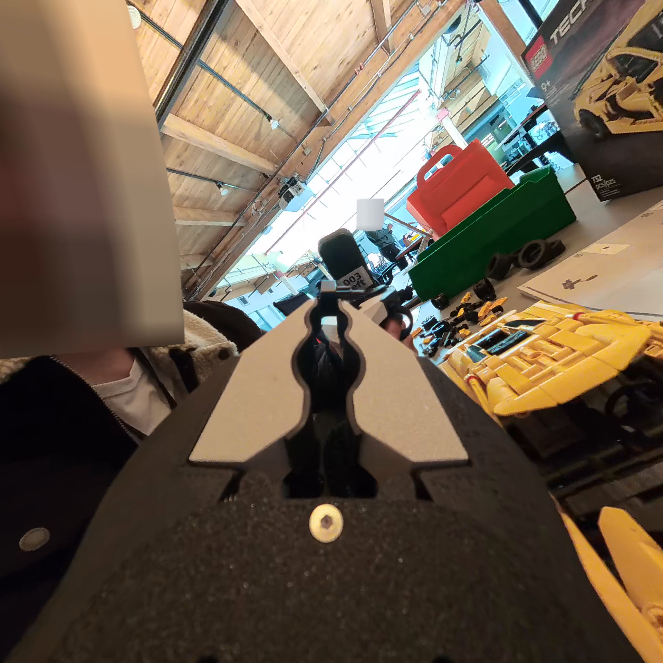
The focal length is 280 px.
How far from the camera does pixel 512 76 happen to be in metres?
4.573

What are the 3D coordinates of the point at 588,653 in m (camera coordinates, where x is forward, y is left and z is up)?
(0.037, -0.034, -0.043)

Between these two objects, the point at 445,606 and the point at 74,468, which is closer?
the point at 445,606

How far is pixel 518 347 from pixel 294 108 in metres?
5.482

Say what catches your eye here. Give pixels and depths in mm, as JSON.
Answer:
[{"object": "green bin", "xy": [495, 243], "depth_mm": 515}, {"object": "red case", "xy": [459, 183], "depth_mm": 979}]

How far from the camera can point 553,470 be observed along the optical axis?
0.117 metres

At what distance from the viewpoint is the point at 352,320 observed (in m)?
0.115

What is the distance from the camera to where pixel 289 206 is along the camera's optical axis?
496.3 centimetres

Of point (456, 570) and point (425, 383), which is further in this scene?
point (425, 383)

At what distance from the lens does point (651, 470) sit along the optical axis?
0.095 metres

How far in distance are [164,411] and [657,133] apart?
66.9cm

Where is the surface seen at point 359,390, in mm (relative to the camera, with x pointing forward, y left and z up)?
(82, -8, -17)

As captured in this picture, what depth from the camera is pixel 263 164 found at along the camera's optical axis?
4561mm

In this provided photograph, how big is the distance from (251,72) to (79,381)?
14.527 ft

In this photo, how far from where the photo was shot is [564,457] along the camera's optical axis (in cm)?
12.0

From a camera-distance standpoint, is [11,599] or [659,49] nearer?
[11,599]

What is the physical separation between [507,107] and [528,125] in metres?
2.126

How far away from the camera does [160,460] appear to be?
6.4 cm
